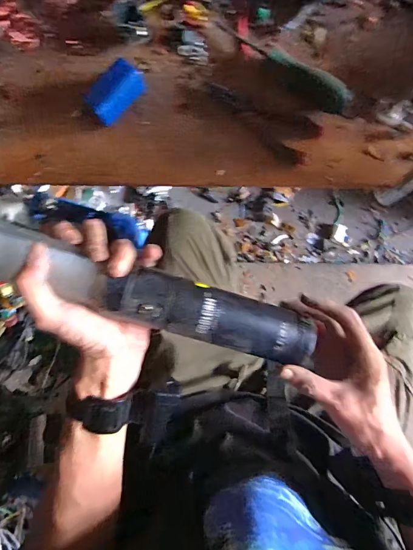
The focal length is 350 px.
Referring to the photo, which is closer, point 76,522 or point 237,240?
point 76,522

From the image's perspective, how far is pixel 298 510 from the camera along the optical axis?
34.4 cm

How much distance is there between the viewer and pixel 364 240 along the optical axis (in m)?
1.10

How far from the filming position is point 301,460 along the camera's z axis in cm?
45.7

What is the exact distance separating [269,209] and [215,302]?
873 millimetres

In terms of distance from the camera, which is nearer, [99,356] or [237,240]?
[99,356]

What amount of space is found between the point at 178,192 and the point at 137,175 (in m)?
0.73

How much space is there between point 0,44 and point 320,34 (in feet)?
1.35

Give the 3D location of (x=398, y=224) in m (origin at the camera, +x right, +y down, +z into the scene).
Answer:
(0.593, -0.157, 1.091)

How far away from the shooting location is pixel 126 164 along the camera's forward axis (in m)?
0.45

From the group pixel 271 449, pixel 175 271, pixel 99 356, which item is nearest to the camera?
pixel 99 356

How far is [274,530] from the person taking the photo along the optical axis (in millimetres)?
285

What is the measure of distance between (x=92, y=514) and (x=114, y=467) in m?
0.04

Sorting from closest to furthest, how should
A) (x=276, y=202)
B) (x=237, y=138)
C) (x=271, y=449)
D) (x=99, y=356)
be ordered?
(x=99, y=356) → (x=237, y=138) → (x=271, y=449) → (x=276, y=202)

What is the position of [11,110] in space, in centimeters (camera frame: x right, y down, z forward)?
(-25.5, -21.5, 46.0)

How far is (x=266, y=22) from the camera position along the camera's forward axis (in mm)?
425

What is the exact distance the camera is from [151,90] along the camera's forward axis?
43.6 centimetres

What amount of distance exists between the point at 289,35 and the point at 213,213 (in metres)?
0.76

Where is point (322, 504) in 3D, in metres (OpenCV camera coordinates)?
(0.138, 0.273, 0.420)

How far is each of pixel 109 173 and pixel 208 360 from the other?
1.052 ft

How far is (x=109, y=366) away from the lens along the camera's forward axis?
0.32 metres

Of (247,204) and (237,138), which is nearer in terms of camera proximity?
(237,138)

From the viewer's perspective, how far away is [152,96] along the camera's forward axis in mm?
435
